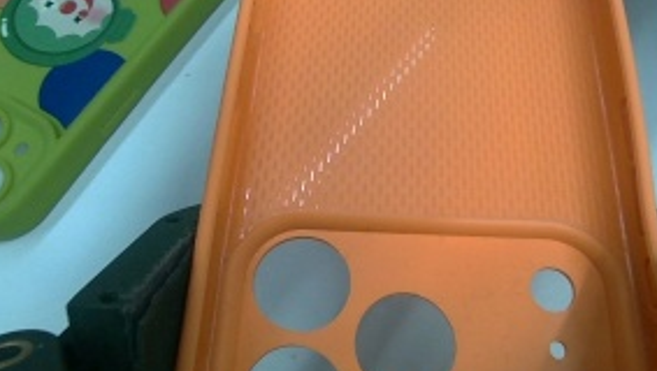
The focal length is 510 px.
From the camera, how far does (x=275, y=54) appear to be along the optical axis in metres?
0.095

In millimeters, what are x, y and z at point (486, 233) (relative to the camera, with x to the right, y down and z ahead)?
(25, 8, 78)

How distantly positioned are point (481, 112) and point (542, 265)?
28 mm

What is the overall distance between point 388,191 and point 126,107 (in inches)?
4.94

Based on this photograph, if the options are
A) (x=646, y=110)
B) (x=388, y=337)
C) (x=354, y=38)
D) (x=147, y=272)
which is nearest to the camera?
(x=147, y=272)

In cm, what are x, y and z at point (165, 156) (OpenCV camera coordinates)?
(-5.3, -1.0, 17.3)

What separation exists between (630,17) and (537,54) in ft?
0.426

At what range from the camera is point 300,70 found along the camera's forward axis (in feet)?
0.306

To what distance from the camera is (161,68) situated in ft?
0.603

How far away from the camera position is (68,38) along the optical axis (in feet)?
0.591

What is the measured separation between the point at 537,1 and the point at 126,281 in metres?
0.087

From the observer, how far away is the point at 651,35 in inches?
7.17

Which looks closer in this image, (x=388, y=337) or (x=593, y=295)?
(x=593, y=295)

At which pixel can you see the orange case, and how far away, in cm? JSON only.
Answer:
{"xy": [416, 96], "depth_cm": 8.9}

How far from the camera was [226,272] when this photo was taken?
0.079 m

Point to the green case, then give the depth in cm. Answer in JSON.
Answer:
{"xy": [10, 96], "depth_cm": 17.2}

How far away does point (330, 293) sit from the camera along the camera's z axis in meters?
0.153

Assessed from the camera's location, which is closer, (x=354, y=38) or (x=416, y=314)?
(x=354, y=38)

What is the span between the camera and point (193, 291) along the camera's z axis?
0.074 meters
